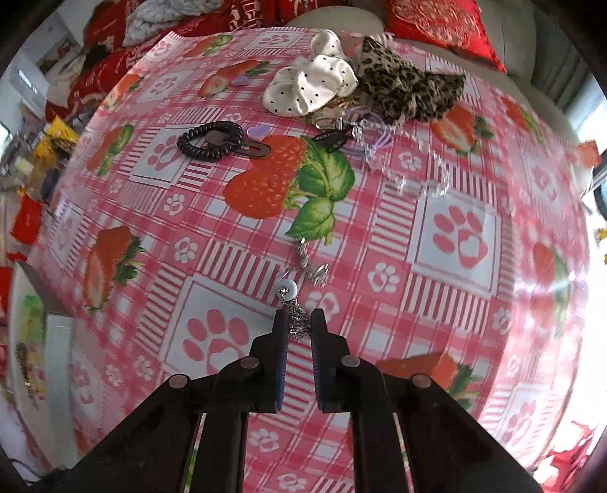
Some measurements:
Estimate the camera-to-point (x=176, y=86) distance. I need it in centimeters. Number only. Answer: 21.9
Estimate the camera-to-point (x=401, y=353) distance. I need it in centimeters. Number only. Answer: 11.8
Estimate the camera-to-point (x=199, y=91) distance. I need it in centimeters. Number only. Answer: 20.3
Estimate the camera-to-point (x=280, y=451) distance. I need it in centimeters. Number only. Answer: 10.8
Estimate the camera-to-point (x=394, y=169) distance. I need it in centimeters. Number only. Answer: 14.9
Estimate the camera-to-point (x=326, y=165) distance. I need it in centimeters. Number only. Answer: 15.5
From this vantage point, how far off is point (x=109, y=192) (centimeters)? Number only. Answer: 17.7
